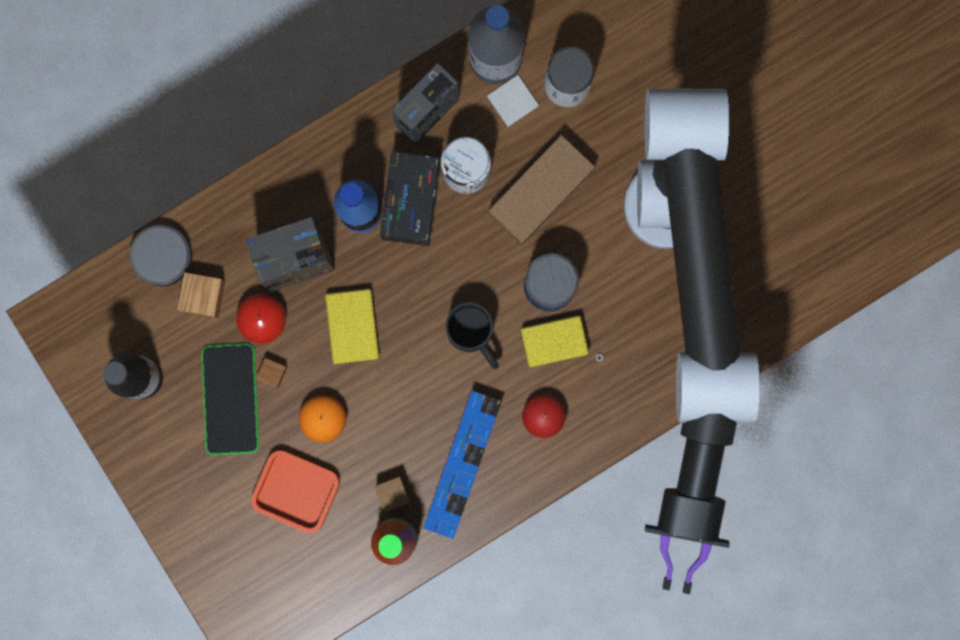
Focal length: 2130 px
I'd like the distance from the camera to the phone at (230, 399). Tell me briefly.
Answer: About 3.0 m.
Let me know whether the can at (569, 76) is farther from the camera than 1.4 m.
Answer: yes
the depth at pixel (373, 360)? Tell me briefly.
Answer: 3.0 m, roughly.
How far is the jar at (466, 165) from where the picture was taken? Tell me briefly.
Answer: The depth is 2.9 m.
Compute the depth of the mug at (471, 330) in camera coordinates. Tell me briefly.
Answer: 3.0 m or so.
